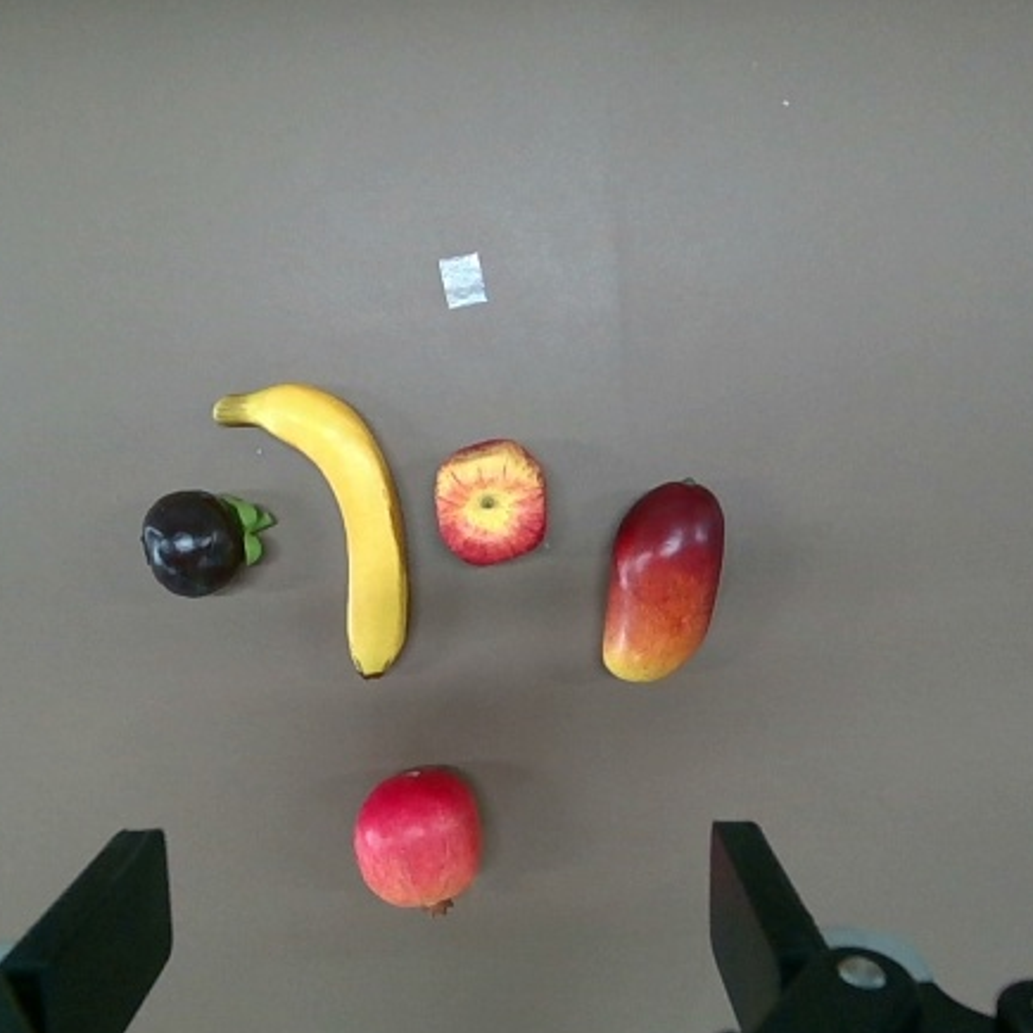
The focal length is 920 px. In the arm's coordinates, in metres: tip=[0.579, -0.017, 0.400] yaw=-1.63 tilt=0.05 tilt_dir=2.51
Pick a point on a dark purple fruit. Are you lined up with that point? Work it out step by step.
Dark purple fruit: at (193, 542)
Where the gripper would land: (501, 533)
Gap right in the image ≈ -0.175 m
Gap up in the image ≈ -0.005 m
Image right, in the arm's axes = (cos(yaw), sin(yaw)) = (cos(-1.63), sin(-1.63)) = (-0.059, -0.998)
Image up, in the arm's axes = (-sin(yaw), cos(yaw)) = (0.998, -0.059)
Move = gap right * image right + gap up * image up = -0.175 * (-0.059, -0.998) + (-0.005) * (0.998, -0.059) = (0.005, 0.175) m
Target = tip + move = (0.579, -0.017) + (0.005, 0.175) = (0.584, 0.158) m
Length of the move = sqrt(0.005^2 + 0.175^2) = 0.175 m
Lined up (within 0.02 m)? 0.175 >= 0.02, so no
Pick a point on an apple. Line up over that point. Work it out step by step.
Apple: at (490, 504)
Where the gripper would land: (501, 533)
Gap right in the image ≈ -0.006 m
Gap up in the image ≈ 0.016 m
Image right, in the arm's axes = (cos(yaw), sin(yaw)) = (cos(-1.63), sin(-1.63)) = (-0.059, -0.998)
Image up, in the arm's axes = (-sin(yaw), cos(yaw)) = (0.998, -0.059)
Move = gap right * image right + gap up * image up = -0.006 * (-0.059, -0.998) + 0.016 * (0.998, -0.059) = (0.016, 0.005) m
Target = tip + move = (0.579, -0.017) + (0.016, 0.005) = (0.595, -0.012) m
Length of the move = sqrt(0.016^2 + 0.005^2) = 0.017 m
Lined up before the move (within 0.02 m)? 0.017 < 0.02, so yes
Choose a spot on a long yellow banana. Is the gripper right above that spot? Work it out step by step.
Long yellow banana: at (362, 514)
Where the gripper would land: (501, 533)
Gap right in the image ≈ -0.081 m
Gap up in the image ≈ 0.008 m
Image right, in the arm's axes = (cos(yaw), sin(yaw)) = (cos(-1.63), sin(-1.63)) = (-0.059, -0.998)
Image up, in the arm's axes = (-sin(yaw), cos(yaw)) = (0.998, -0.059)
Move = gap right * image right + gap up * image up = -0.081 * (-0.059, -0.998) + 0.008 * (0.998, -0.059) = (0.013, 0.080) m
Target = tip + move = (0.579, -0.017) + (0.013, 0.080) = (0.592, 0.063) m
Length of the move = sqrt(0.013^2 + 0.080^2) = 0.081 m
Lined up (within 0.02 m)? 0.081 >= 0.02, so no
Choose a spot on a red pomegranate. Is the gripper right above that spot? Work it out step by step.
Red pomegranate: at (421, 839)
Where the gripper would land: (501, 533)
Gap right in the image ≈ -0.049 m
Gap up in the image ≈ -0.179 m
Image right, in the arm's axes = (cos(yaw), sin(yaw)) = (cos(-1.63), sin(-1.63)) = (-0.059, -0.998)
Image up, in the arm's axes = (-sin(yaw), cos(yaw)) = (0.998, -0.059)
Move = gap right * image right + gap up * image up = -0.049 * (-0.059, -0.998) + (-0.179) * (0.998, -0.059) = (-0.176, 0.059) m
Target = tip + move = (0.579, -0.017) + (-0.176, 0.059) = (0.403, 0.042) m
Length of the move = sqrt((-0.176)^2 + 0.059^2) = 0.186 m
Lined up (within 0.02 m)? 0.186 >= 0.02, so no
